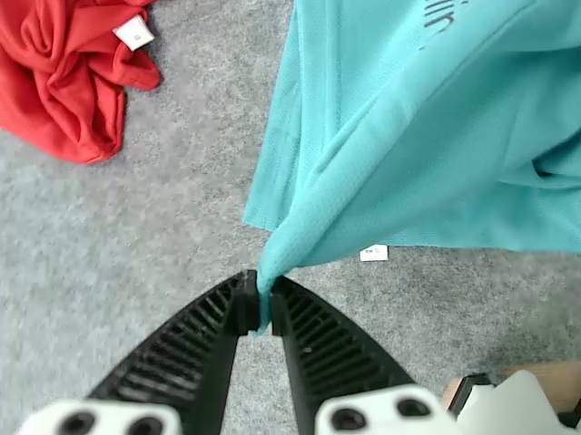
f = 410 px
**Question:** the depth at the point at (413,415) in mm?
**Answer:** 76 mm

**Question:** How far is the point at (130,167) from me, looking through this camera in mm?
**Answer:** 265 mm

**Question:** Given the point at (174,161) and the point at (89,323), return the one closer to the camera.
**Answer:** the point at (174,161)

**Question:** Please report the distance between the lens and the point at (242,262). [mm]
**Answer:** 248 mm

**Question:** The point at (104,206) nearer to the lens than the point at (235,55)?
**Answer:** no

**Question:** How far apart, point to point, are the point at (89,323) and the point at (235,55) in mm?
**Answer:** 209 mm

